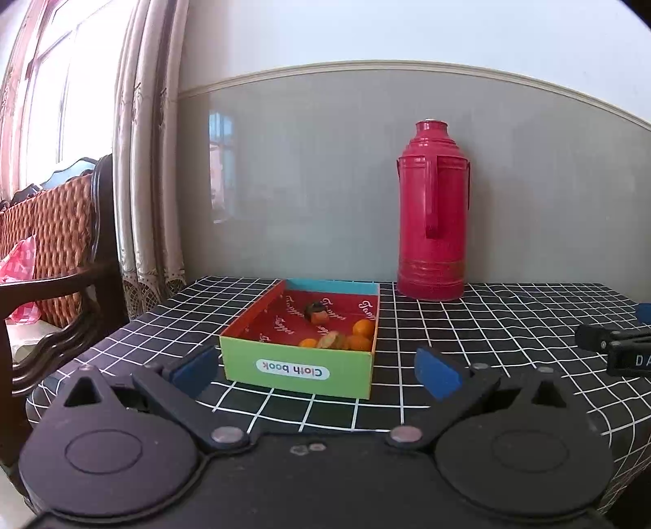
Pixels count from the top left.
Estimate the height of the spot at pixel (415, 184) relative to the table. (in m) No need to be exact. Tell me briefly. It's 0.22 meters up.
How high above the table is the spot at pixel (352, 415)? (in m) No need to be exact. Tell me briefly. Its height is 0.00 meters.
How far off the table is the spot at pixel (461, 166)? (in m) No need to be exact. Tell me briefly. It's 0.26 meters up.
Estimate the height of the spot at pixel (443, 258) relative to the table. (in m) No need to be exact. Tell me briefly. It's 0.08 meters up.
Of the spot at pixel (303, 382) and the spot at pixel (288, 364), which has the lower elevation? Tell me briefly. The spot at pixel (303, 382) is lower.
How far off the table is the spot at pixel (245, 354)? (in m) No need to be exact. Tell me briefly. Its height is 0.04 meters.
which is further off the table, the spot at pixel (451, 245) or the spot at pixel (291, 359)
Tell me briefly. It's the spot at pixel (451, 245).
